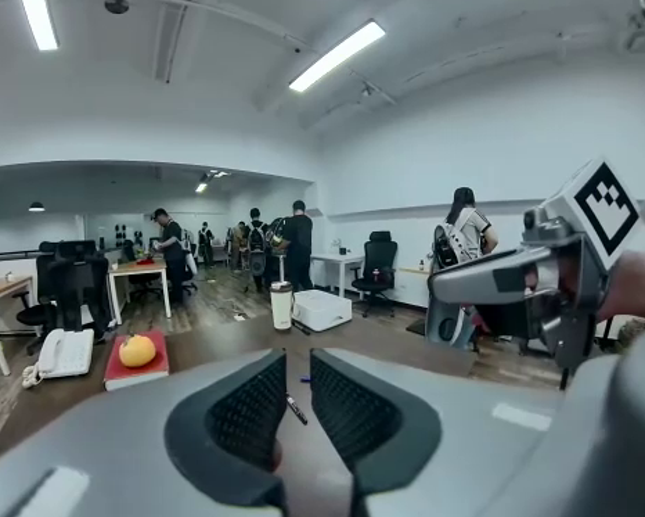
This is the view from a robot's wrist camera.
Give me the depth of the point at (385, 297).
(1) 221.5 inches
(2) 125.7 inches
2

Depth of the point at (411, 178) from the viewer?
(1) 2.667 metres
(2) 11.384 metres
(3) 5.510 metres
1

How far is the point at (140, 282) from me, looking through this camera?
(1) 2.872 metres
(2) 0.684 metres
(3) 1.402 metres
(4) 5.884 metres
1

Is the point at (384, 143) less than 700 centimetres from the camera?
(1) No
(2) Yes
2

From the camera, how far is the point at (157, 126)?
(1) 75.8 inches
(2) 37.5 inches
1

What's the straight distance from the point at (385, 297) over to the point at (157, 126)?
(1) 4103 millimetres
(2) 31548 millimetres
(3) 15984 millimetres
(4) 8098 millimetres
1

